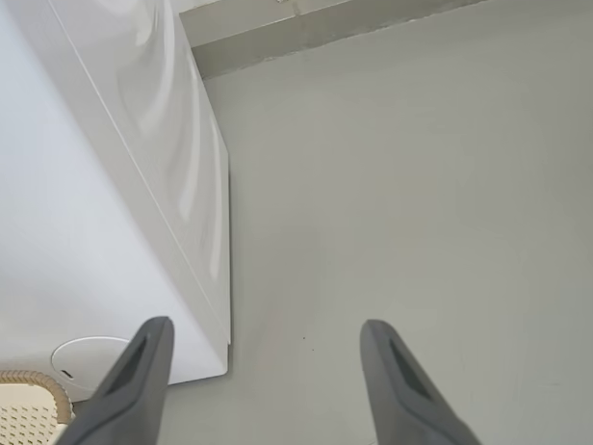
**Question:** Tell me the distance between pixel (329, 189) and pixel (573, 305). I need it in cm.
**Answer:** 32 centimeters

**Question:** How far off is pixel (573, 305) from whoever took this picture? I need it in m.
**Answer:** 0.47 meters

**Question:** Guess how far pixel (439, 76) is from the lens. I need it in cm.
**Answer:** 82 centimeters

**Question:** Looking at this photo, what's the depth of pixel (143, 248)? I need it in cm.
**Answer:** 34 centimeters

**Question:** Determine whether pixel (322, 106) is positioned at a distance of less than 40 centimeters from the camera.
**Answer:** no

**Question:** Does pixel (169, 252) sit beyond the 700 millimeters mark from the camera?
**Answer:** no

